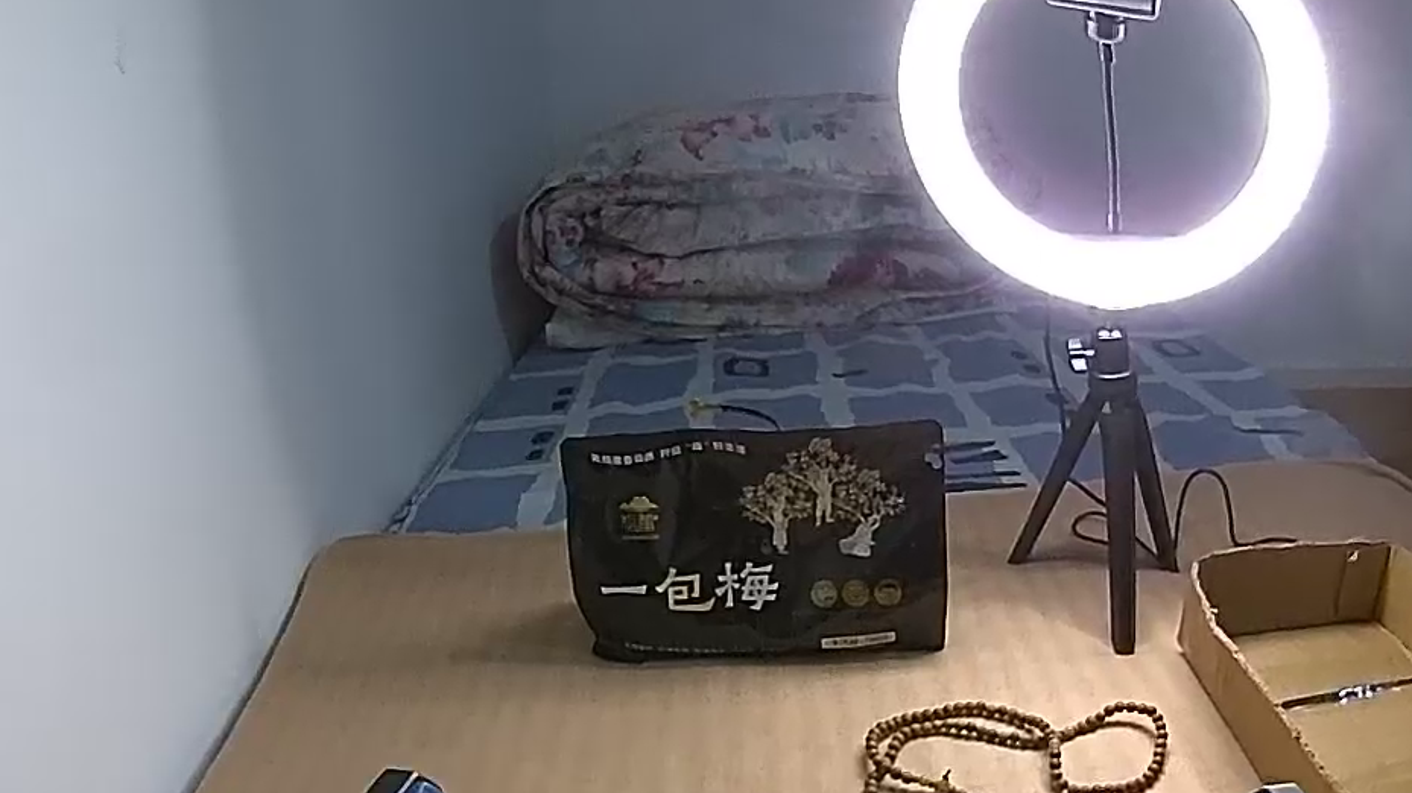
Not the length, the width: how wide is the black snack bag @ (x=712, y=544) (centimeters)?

Around 14.2 centimeters, I'd say.

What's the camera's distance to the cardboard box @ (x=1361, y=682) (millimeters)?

It's about 516 millimeters away.

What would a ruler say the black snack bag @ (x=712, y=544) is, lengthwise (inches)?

Around 9.2 inches long.

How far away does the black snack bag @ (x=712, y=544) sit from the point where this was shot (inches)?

It's about 22.7 inches away.

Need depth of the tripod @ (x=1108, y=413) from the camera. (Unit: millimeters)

I'd say 584 millimeters.

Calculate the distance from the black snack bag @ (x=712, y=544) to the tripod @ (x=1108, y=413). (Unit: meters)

About 0.266 meters, straight-line.

